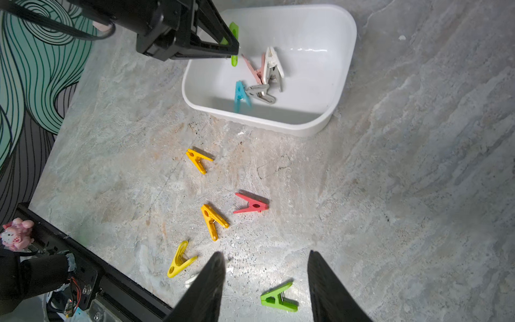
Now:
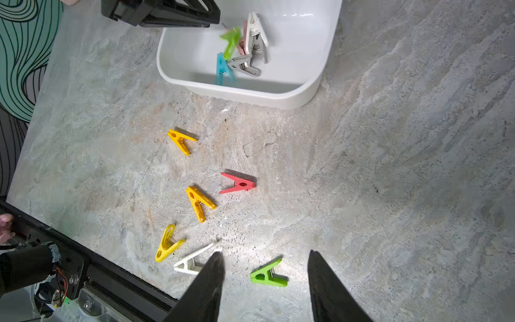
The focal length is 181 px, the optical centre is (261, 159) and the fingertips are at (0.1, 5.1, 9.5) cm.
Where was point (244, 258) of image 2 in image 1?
[255, 279]
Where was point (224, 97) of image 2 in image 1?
[240, 121]
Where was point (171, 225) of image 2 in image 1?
[184, 241]
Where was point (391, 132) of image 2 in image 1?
[401, 163]
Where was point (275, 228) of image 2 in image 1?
[286, 251]
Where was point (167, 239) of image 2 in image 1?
[180, 255]
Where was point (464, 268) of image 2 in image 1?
[478, 305]
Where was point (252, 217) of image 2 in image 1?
[263, 238]
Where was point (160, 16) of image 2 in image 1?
[187, 54]
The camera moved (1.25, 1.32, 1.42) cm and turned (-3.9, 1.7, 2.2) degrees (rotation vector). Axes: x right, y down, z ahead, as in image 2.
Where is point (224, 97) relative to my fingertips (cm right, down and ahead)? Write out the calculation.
In image 1: (240, 121)
Lens distortion: small, but non-square pixels can throw off triangulation
Estimated depth ~ 26.1 cm
Right of the camera ~ -5.3 cm
Down from the camera ~ -8.3 cm
Offset = (right, down, depth) - fingertips = (-5.3, -8.3, 26.1) - (0.1, 5.1, 9.5) = (-5.4, -13.4, 16.6) cm
Between the fingers? no
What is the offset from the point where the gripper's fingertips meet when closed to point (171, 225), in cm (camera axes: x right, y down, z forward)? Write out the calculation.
In image 1: (184, 241)
Lens distortion: small
Without the rotation = (184, 241) rotated by (3.9, -1.7, -2.2) degrees = (183, 230)
Disparity in x = 183 - 171 = 12 px
Pixels from centre = 183 - 261 = -78 px
Depth = (focal length * move right - pixels from centre * move ahead) / disparity = (181 * 1.25 - (-78) * 1.42) / 12 = (226.25 - (-110.76)) / 12 = 337.01 / 12 = 28.1 cm
Right of the camera ~ -14.0 cm
Down from the camera ~ 9.6 cm
Offset = (right, down, depth) - fingertips = (-14.0, 9.6, 28.1) - (0.1, 5.1, 9.5) = (-14.1, 4.5, 18.6) cm
Between the fingers? no
